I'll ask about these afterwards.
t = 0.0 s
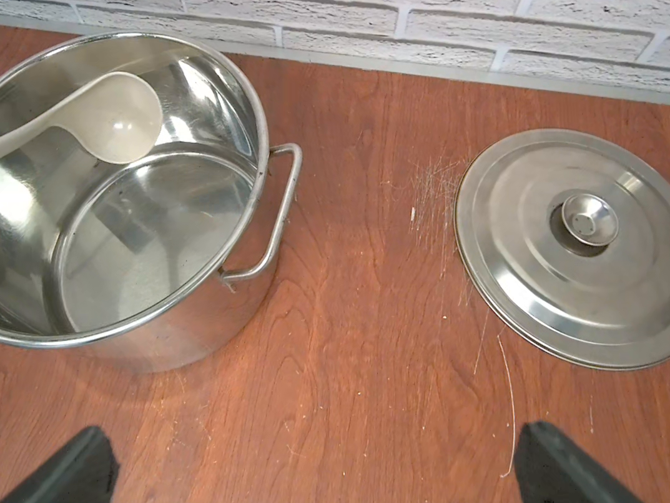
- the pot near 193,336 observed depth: 13.3 inches
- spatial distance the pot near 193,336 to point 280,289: 5.0 inches
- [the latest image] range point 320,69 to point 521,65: 11.0 inches
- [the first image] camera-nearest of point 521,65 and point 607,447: point 607,447
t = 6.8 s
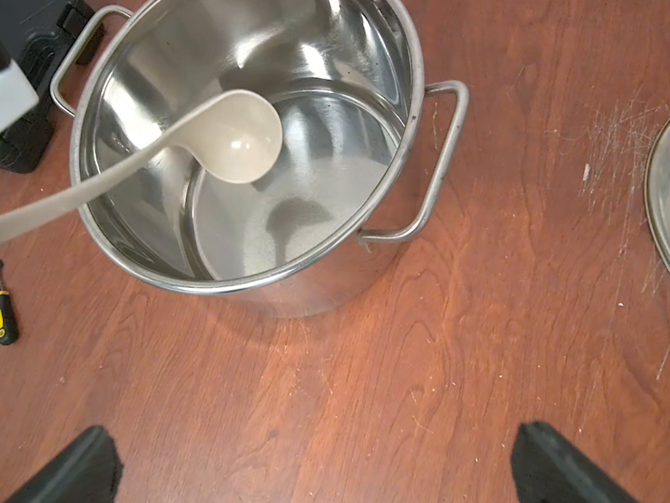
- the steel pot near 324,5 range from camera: 13.7 inches
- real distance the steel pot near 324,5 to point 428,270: 9.4 inches
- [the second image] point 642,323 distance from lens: 14.1 inches
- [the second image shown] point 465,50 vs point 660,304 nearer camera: point 660,304
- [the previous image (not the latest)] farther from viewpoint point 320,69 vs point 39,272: point 320,69
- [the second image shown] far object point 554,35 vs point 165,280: point 554,35
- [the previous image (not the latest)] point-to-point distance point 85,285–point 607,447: 20.7 inches
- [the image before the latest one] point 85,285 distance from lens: 17.2 inches
